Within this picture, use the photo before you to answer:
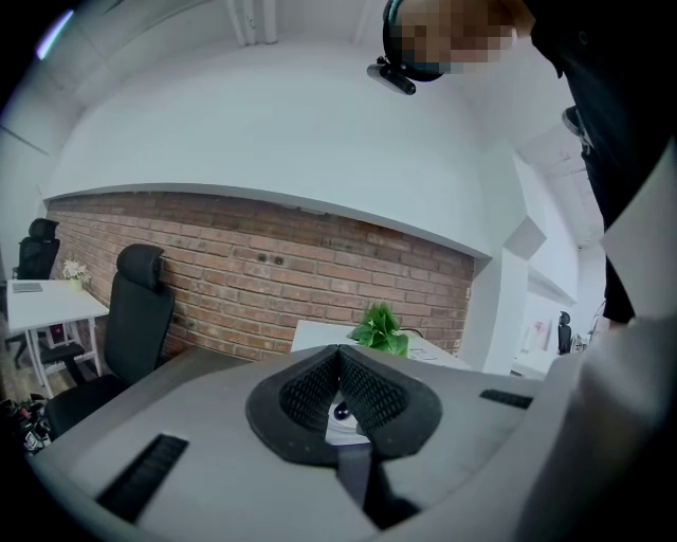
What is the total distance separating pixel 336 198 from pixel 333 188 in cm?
3.8

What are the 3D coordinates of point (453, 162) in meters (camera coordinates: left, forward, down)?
(-0.598, 0.633, -0.559)

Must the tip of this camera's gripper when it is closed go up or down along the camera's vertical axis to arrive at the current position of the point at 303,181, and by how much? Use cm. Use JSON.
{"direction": "up", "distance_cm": 35.7}

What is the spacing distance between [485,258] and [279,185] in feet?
3.514

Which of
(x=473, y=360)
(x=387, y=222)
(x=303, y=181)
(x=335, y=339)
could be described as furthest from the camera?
(x=473, y=360)

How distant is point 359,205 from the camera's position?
0.535 meters

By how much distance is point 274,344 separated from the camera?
23.22 inches

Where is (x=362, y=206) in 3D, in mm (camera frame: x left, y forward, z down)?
(-84, 537, -220)

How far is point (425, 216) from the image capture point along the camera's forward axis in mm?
583

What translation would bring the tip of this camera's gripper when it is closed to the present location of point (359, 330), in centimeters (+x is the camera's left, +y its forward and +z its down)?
(-4.6, 29.0, 10.7)

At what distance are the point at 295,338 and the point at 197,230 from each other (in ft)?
2.097

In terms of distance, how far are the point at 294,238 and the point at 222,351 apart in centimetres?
57.4

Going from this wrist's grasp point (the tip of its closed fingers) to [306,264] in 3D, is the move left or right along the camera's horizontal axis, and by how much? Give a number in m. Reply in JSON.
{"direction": "left", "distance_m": 0.136}

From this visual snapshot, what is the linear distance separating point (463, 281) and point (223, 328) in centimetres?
121.9

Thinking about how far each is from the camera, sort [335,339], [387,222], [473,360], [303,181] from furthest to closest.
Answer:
[473,360], [387,222], [303,181], [335,339]

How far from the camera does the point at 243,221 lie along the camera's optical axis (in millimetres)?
587

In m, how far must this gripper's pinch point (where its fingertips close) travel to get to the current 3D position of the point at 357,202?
0.516

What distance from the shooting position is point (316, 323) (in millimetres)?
495

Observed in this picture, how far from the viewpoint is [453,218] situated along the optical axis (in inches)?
24.08

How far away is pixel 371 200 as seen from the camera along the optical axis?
0.544m

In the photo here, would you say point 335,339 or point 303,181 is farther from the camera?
point 303,181

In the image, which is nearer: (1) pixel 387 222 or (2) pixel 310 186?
(2) pixel 310 186

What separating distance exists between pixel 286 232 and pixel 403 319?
64.3 cm

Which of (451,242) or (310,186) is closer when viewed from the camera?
(310,186)

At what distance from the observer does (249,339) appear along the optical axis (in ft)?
1.879

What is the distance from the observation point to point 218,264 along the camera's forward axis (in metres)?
0.565

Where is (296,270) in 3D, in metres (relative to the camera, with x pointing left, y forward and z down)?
(0.165, 0.620, 0.004)
